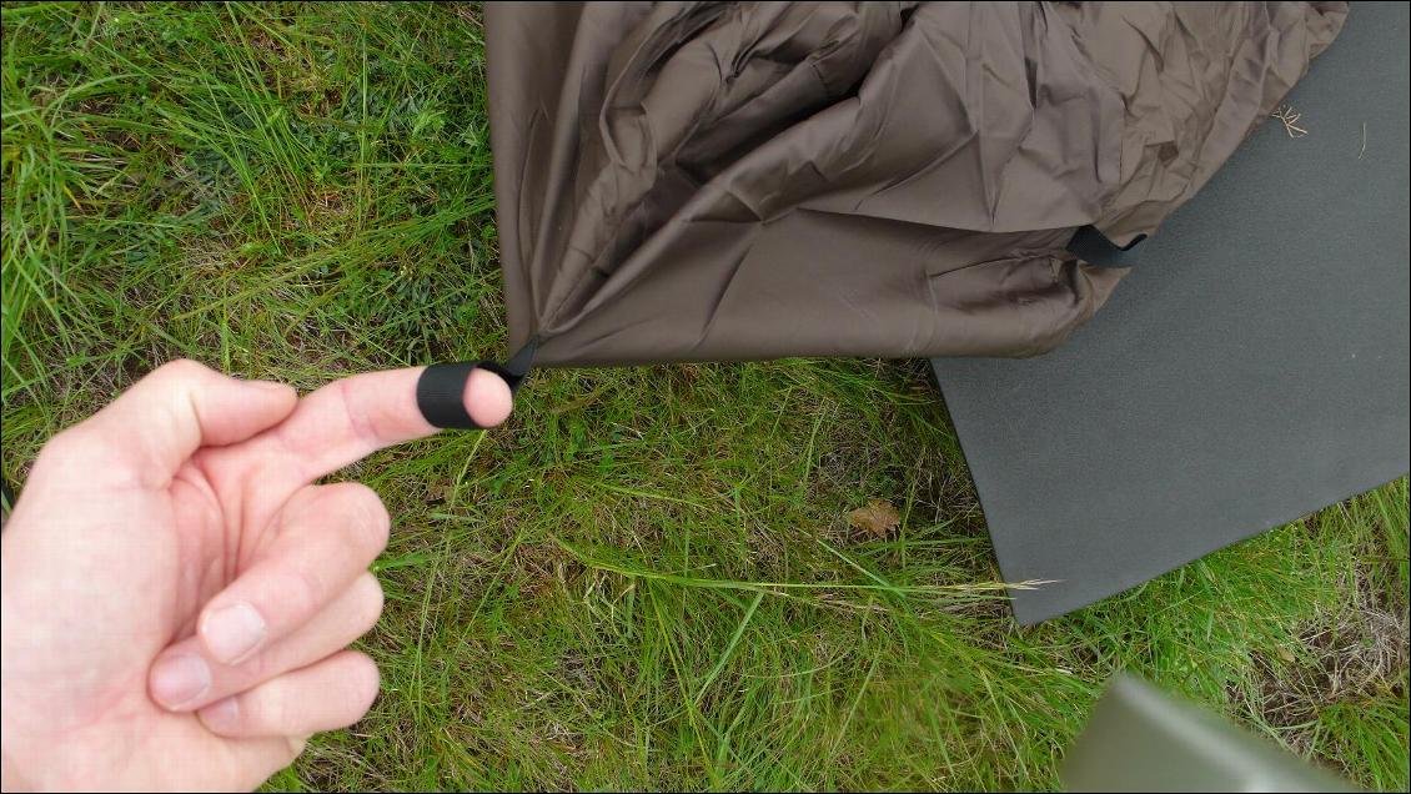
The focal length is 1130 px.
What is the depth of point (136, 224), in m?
0.418
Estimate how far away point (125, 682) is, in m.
0.288
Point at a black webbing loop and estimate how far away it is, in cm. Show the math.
Pixel: (453, 387)
Endpoints: (420, 408), (538, 346)
Span in pixels = sqrt((538 - 420)^2 + (408 - 346)^2) = 133 px
Physical span: about 3.6 cm
Depth = focal length * physical span / span in pixels = 1130 * 3.6 / 133 = 30.6 cm
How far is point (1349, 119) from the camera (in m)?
0.407
